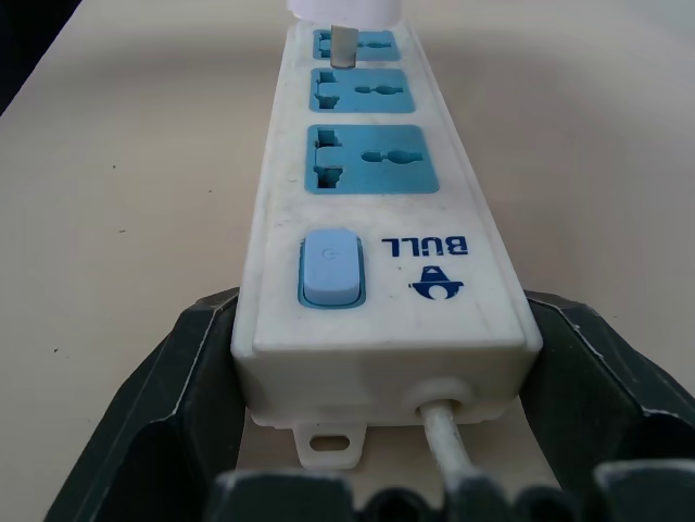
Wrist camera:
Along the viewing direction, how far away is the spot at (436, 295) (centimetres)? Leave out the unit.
7.9
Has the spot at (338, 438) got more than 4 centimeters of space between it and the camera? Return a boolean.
true
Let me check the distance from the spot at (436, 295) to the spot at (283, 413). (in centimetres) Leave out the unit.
3.7
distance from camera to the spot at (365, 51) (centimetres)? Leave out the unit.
15.4
